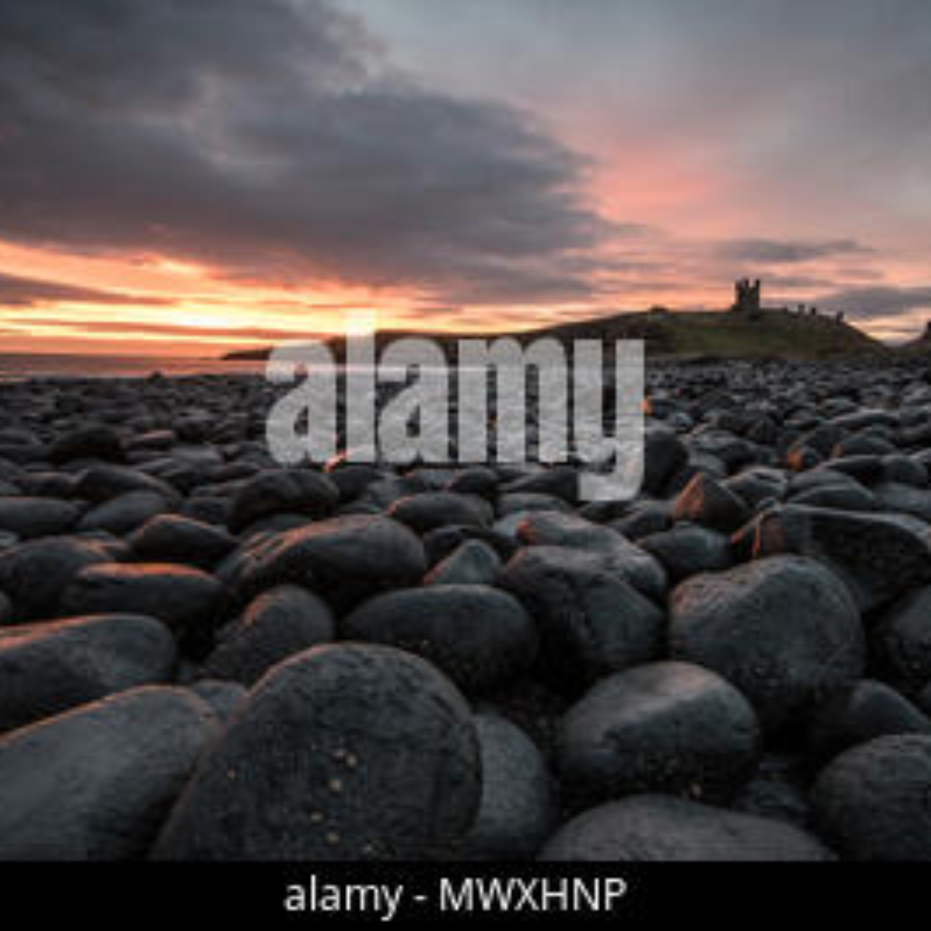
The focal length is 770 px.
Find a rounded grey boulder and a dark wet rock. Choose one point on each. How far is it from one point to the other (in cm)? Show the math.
Rounded grey boulder: pixel (337, 764), depth ≈ 92.9 cm
Dark wet rock: pixel (82, 799), depth ≈ 99.2 cm
Offset across the image ≈ 34.5 cm
Depth offset = 99.2 − 92.9 = 6.3 cm
Total distance = √(offset across the image² + depth offset²) = √(34.5² + 6.3²) = 35.1 cm
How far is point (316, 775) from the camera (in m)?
0.922
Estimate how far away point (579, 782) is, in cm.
116.1
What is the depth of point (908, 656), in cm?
142.1
